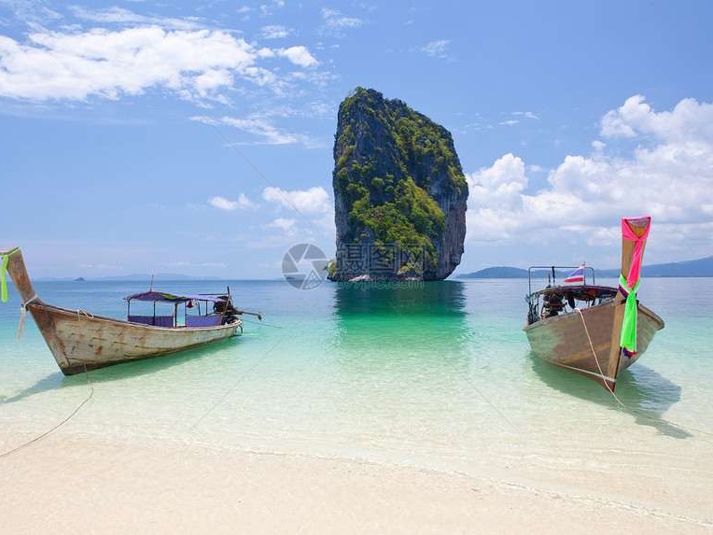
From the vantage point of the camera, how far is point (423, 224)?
71392mm

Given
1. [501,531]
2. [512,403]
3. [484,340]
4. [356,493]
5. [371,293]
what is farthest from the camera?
[371,293]

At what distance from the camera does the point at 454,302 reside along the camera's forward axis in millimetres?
34750

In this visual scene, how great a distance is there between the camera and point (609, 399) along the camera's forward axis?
7.76 m

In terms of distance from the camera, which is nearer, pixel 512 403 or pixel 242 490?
pixel 242 490

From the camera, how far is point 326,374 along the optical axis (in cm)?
999

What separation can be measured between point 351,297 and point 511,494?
115 feet

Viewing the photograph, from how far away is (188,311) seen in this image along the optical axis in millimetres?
33748

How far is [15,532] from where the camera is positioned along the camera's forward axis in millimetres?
3660

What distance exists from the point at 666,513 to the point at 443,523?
231 cm

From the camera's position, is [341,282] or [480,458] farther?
[341,282]

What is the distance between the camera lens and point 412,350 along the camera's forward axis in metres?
13.0

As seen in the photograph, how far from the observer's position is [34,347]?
13.2m

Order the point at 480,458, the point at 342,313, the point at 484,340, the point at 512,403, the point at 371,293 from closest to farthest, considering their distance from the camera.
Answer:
the point at 480,458, the point at 512,403, the point at 484,340, the point at 342,313, the point at 371,293

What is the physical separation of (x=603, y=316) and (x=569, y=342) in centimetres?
127

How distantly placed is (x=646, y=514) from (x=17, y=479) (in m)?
6.97

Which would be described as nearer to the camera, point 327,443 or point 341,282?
point 327,443

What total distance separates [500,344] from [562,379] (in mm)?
4901

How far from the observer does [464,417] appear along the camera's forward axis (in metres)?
6.85

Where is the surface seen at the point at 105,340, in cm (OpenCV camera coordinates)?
(-621, 180, 982)

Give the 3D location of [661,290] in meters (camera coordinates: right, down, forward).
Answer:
(43.57, 3.29, 57.22)

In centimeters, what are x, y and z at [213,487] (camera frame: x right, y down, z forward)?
(-161, 247, 447)

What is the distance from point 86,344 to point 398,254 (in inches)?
2376
